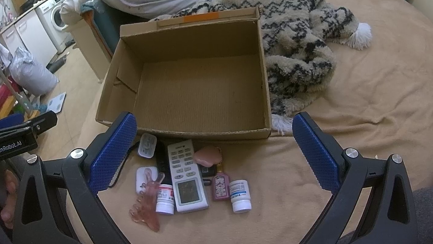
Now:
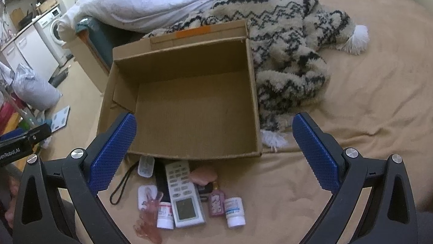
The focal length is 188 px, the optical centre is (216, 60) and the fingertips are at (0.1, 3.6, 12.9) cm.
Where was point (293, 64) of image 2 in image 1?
[300, 51]
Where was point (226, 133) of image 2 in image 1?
[232, 114]
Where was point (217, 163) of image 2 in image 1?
[222, 144]
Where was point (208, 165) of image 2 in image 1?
[213, 146]
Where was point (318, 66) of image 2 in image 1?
[325, 53]
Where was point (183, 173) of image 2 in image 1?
[186, 154]
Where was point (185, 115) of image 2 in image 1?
[190, 94]
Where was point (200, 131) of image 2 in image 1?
[205, 111]
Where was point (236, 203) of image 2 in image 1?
[242, 185]
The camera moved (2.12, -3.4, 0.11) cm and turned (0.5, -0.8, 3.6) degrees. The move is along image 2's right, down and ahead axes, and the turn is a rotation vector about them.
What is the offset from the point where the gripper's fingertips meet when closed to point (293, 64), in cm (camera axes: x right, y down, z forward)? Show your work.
In image 1: (300, 51)
Lens distortion: too large to triangulate
Estimated depth ~ 34.3 cm
Right of the camera ~ 15.0 cm
Down from the camera ~ 0.8 cm
Offset = (right, down, depth) - fingertips = (15.0, 0.8, 34.3) - (0.1, 3.6, 12.9) = (14.9, -2.8, 21.4) cm
Is that point where the fingertips would close? no
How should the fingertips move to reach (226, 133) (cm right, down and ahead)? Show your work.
In image 1: (232, 114)
Lens distortion: too large to triangulate
Estimated depth ~ 32.4 cm
Right of the camera ~ 1.9 cm
Down from the camera ~ 13.2 cm
Offset = (right, down, depth) - fingertips = (1.9, 13.2, 32.4) - (0.1, 3.6, 12.9) = (1.8, 9.6, 19.5) cm
Is that point where the fingertips would close? no
